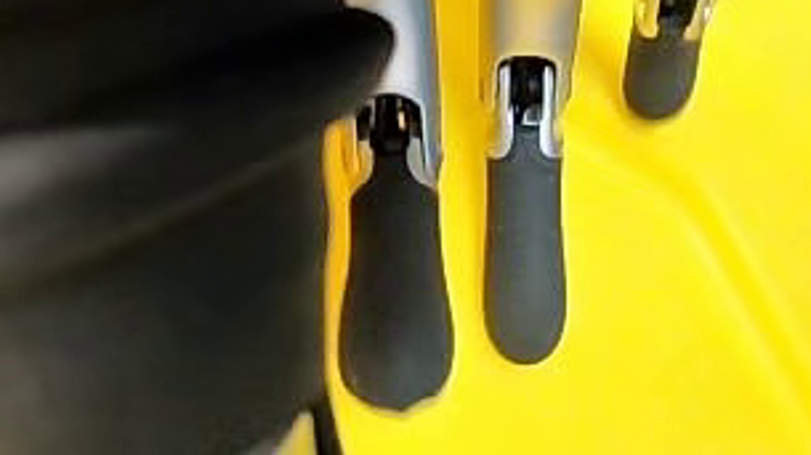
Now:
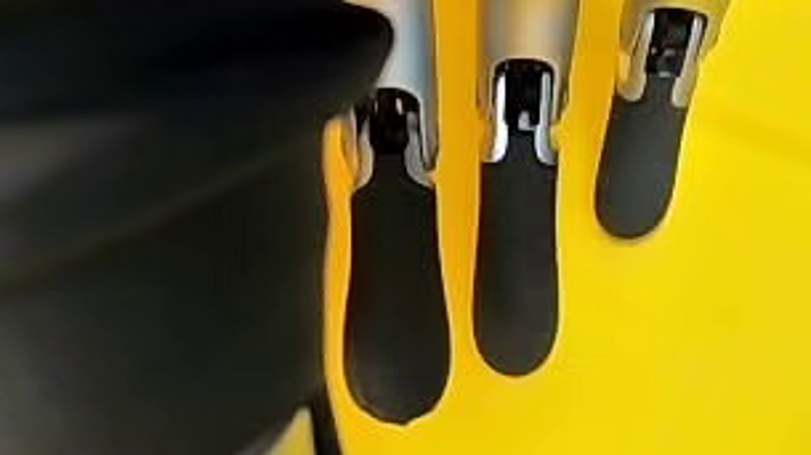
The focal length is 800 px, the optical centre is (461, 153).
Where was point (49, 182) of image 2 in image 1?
on the gripper
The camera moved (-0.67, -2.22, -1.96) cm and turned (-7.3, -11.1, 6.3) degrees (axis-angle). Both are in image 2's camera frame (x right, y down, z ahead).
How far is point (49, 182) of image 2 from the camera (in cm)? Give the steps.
Same point in image 1: it moves with the camera, so can't triangulate
Estimated depth ≈ 4.8 cm
